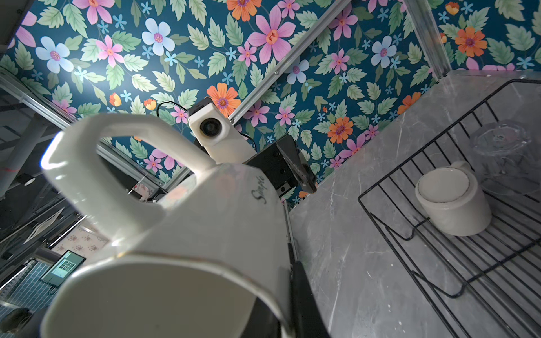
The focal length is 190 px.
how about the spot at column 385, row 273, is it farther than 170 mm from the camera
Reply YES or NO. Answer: YES
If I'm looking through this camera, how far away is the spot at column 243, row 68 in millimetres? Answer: ~618 mm
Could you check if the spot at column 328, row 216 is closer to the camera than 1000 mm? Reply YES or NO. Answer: YES
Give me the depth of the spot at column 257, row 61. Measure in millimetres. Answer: ~614 mm
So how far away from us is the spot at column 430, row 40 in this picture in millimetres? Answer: ~618 mm
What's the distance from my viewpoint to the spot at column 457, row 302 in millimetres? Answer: ~295 mm
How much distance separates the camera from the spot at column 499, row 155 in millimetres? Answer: ~282 mm
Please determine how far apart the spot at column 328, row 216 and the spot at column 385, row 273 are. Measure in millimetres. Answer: ~227 mm
